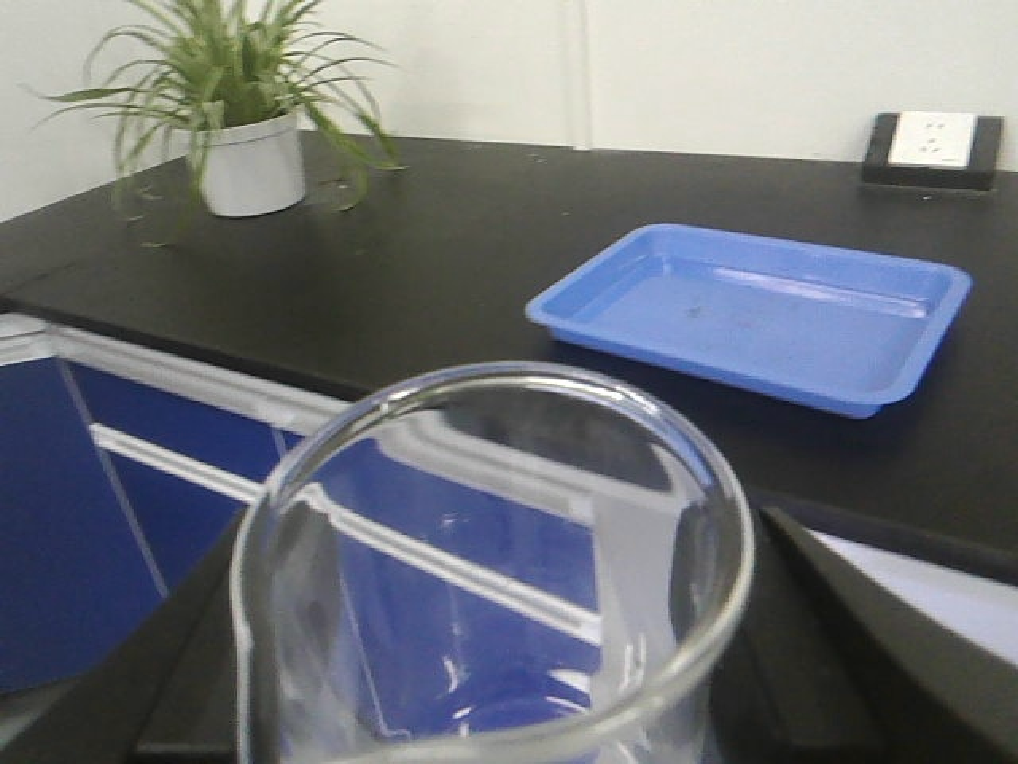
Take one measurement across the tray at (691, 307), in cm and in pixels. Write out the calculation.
True size ≈ 33.3 cm
Edges: (551, 286), (936, 346)
Size in pixels = √((936 − 551)² + (346 − 286)²) = 390 px
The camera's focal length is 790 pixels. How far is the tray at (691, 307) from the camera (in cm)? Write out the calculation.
Distance = focal length × true size ÷ size in pixels = 790 × 33.3 ÷ 390 = 67.5 cm
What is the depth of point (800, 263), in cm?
79.6
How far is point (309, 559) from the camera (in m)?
0.109
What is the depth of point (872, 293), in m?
0.759
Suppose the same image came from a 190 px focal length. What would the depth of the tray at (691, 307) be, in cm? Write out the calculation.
Distance = focal length × true size ÷ size in pixels = 190 × 33.3 ÷ 390 = 16.2 cm
